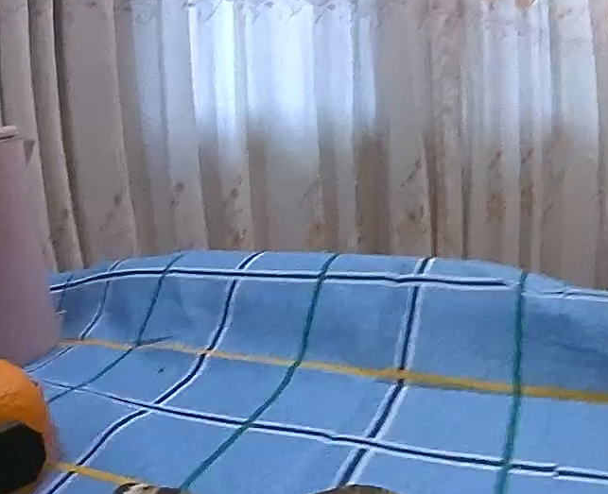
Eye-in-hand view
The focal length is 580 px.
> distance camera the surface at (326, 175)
Close to 1.39 m.
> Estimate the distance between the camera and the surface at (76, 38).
It's roughly 1.03 m from the lens.
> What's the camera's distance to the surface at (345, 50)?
Around 1.37 m.
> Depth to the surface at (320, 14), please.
About 1.32 m.
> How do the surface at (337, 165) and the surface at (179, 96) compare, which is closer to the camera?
Going with the surface at (179, 96).
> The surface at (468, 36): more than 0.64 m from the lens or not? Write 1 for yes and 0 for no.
1
